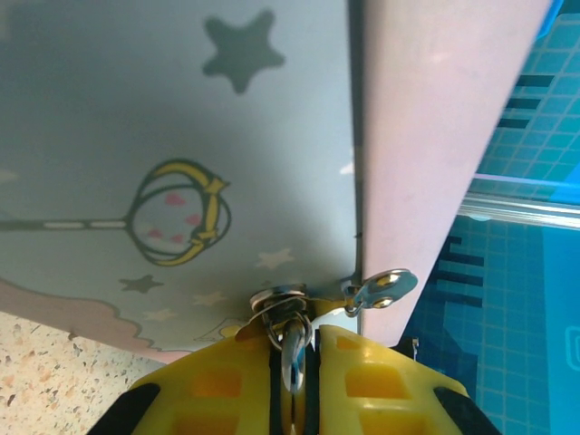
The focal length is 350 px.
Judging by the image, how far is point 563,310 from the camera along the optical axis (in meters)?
0.651

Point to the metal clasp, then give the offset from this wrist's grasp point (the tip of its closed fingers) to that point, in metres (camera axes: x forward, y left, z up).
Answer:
(283, 299), offset (-0.019, 0.003, 0.017)

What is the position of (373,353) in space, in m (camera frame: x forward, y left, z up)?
(0.075, -0.018, -0.029)

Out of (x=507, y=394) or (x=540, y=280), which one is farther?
(x=540, y=280)

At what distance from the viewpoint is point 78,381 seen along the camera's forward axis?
145 mm

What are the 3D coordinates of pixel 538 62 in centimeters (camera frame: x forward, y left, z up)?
(47.7, -34.0, 21.1)

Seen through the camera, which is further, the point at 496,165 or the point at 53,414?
the point at 496,165

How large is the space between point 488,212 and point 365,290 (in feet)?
2.587

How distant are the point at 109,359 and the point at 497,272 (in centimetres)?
74.3

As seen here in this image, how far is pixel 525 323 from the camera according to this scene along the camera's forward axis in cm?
65.4

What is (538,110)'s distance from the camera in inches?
21.28

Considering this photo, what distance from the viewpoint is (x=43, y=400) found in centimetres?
13.0

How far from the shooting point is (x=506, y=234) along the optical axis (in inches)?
29.05

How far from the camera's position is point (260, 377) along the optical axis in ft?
0.217

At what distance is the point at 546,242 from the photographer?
0.714 m

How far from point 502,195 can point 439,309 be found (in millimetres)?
279

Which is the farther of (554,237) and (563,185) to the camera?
(554,237)
